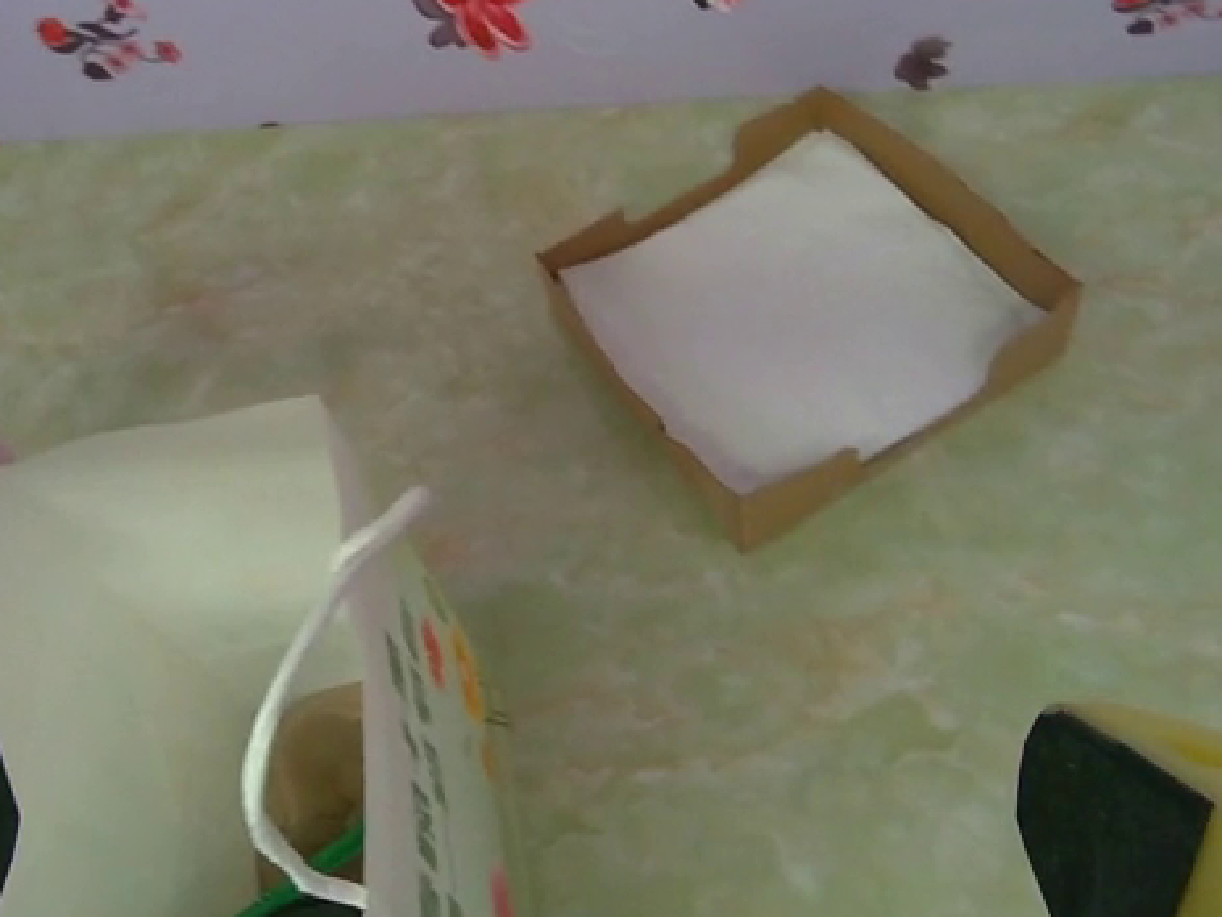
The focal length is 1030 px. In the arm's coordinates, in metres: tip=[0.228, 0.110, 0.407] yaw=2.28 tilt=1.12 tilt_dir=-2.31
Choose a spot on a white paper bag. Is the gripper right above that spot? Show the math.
White paper bag: pixel (438, 894)
Where the gripper would land: below the picture
Offset right in the picture ≈ -0.070 m
Offset up in the picture ≈ 0.029 m
Picture right, in the arm's axes = (cos(yaw), sin(yaw)) = (cos(2.28), sin(2.28)) = (-0.651, 0.759)
Picture up, in the arm's axes = (-sin(yaw), cos(yaw)) = (-0.759, -0.651)
Move = offset right × picture right + offset up × picture up = -0.070 × (-0.651, 0.759) + 0.029 × (-0.759, -0.651) = (0.024, -0.072) m
New position = tip + move = (0.228, 0.110) + (0.024, -0.072) = (0.252, 0.038) m
Length of the move = √(0.024² + (-0.072)²) = 0.076 m
Lined up (within 0.02 m)? 0.076 ≥ 0.02, so no
